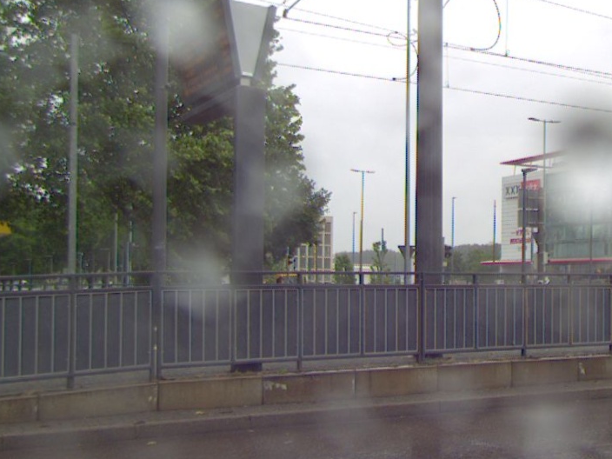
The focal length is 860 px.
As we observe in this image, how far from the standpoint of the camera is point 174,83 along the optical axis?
9.96m

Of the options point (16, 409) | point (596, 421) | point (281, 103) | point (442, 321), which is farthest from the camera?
point (281, 103)

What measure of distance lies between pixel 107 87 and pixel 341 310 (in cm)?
3246

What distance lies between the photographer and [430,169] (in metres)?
9.74

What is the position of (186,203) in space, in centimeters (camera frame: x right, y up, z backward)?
(-499, 102, -3736)

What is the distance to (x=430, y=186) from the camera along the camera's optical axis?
31.7ft

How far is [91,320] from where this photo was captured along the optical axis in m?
7.82

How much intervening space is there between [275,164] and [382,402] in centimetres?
3340

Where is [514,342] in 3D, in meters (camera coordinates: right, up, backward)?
(2.49, -1.29, -9.96)

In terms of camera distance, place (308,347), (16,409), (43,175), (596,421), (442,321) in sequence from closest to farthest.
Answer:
(16,409) → (308,347) → (442,321) → (596,421) → (43,175)

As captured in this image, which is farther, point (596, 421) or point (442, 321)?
point (596, 421)

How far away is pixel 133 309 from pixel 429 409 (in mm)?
2954

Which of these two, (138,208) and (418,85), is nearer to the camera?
(418,85)

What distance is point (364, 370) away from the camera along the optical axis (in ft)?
28.6

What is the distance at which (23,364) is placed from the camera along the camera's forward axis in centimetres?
746

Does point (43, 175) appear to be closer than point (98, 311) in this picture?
No

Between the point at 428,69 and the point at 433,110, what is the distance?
17.4 inches

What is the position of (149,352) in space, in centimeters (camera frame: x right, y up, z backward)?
(-140, -108, -799)

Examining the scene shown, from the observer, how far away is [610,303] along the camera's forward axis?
10.4m

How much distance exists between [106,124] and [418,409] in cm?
3108

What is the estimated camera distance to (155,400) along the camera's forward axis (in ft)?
25.5

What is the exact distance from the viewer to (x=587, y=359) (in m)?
9.91

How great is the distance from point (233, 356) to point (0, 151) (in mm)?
31036
